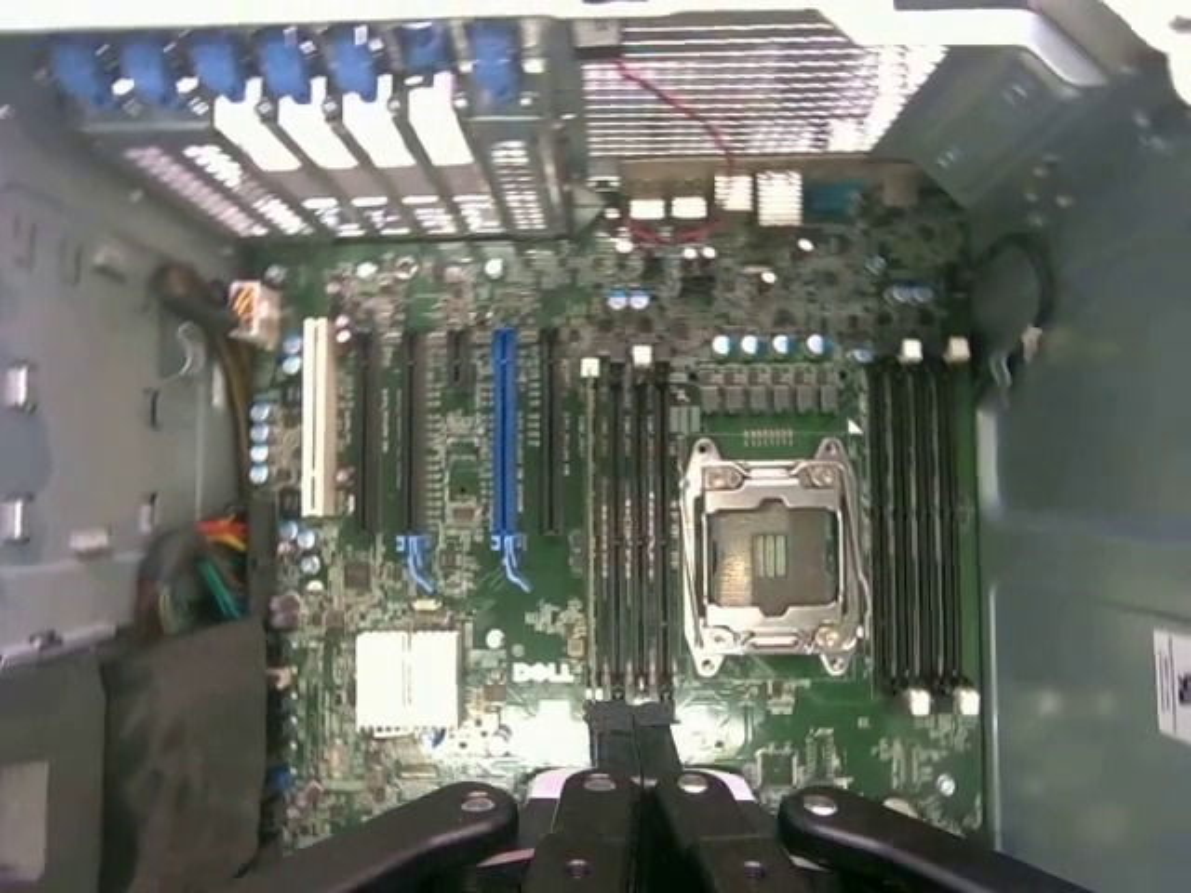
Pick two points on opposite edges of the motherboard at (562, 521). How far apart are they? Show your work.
Actual size: about 30.3 cm
Endpoints: (279, 531), (971, 509)
Size in pixels = sqrt((971 - 279)^2 + (531 - 509)^2) = 692 px
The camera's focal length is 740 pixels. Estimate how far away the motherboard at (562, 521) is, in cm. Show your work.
Depth = focal length * actual size / size in pixels = 740 * 30.3 / 692 = 32.4 cm
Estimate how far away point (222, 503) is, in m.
0.315
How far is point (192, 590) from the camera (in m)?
0.289
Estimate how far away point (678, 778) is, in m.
0.104
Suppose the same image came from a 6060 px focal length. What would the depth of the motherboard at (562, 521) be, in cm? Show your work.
Depth = focal length * actual size / size in pixels = 6060 * 30.3 / 692 = 265.3 cm
